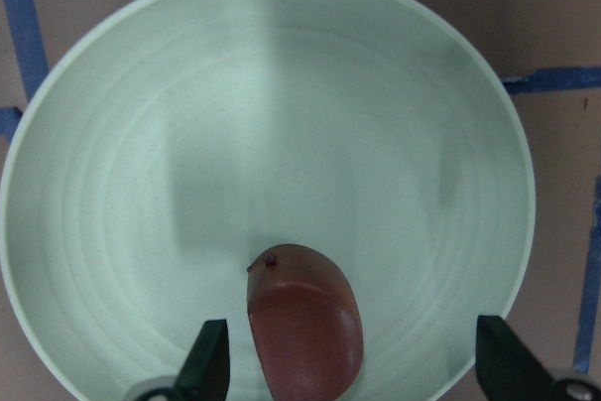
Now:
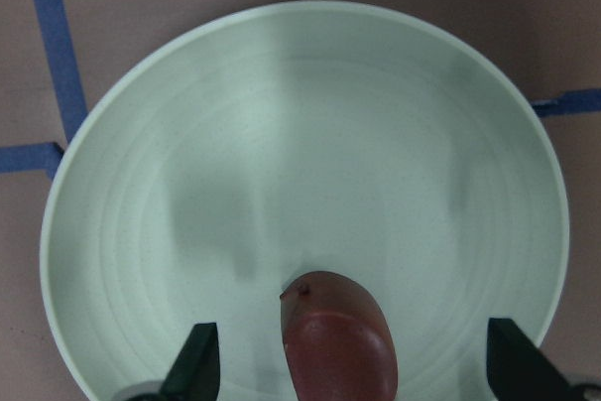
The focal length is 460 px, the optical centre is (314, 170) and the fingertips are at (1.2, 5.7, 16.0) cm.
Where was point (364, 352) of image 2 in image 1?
[330, 325]
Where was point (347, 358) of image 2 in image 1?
[313, 330]
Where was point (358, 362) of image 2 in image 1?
[324, 335]
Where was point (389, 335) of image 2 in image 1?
[356, 309]
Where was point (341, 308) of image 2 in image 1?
[308, 280]
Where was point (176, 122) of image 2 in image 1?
[141, 88]
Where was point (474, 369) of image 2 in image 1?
[441, 345]
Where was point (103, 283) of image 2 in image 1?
[66, 253]
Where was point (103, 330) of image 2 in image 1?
[65, 300]
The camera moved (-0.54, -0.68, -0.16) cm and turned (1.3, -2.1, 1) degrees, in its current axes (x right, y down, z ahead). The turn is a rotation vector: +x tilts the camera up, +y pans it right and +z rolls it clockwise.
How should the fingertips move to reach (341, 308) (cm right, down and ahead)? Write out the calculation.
Match in image 1: (308, 280)
Lens distortion: small
Corrected for the turn = (308, 280) rotated by (-1.3, 2.1, -1) degrees = (327, 291)
Disparity in y = 291 - 308 = -17 px
Pixels from centre = 291 - 170 = 121 px
Depth = (focal length * move down - pixels from centre * move ahead) / disparity = (460 * (-0.68) - 121 * (-0.16)) / (-17) = (-312.8 - (-19.36)) / (-17) = -293.44 / (-17) = 17.3 cm
Right of the camera = (x - centre x) * depth / focal length = (341 - 314) * 17.3 / 460 = 1.0 cm
Down from the camera = (y - centre y) * depth / focal length = (308 - 170) * 17.3 / 460 = 5.2 cm
From the fingertips = (right, down, depth) - fingertips = (1.0, 5.2, 17.3) - (1.2, 5.7, 16.0) = (-0.2, -0.5, 1.3) cm
Between the fingers? maybe
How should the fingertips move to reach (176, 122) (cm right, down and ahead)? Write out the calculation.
Match in image 1: (141, 88)
Lens distortion: small
Corrected for the turn = (141, 88) rotated by (-1.3, 2.1, -1) degrees = (159, 103)
Disparity in y = 103 - 122 = -19 px
Pixels from centre = 103 - 170 = -67 px
Depth = (focal length * move down - pixels from centre * move ahead) / disparity = (460 * (-0.68) - (-67) * (-0.16)) / (-19) = (-312.8 - 10.72) / (-19) = -323.52 / (-19) = 17.0 cm
Right of the camera = (x - centre x) * depth / focal length = (176 - 314) * 17.0 / 460 = -5.1 cm
Down from the camera = (y - centre y) * depth / focal length = (122 - 170) * 17.0 / 460 = -1.8 cm
From the fingertips = (right, down, depth) - fingertips = (-5.1, -1.8, 17.0) - (1.2, 5.7, 16.0) = (-6.3, -7.5, 1.0) cm
Between the fingers? no
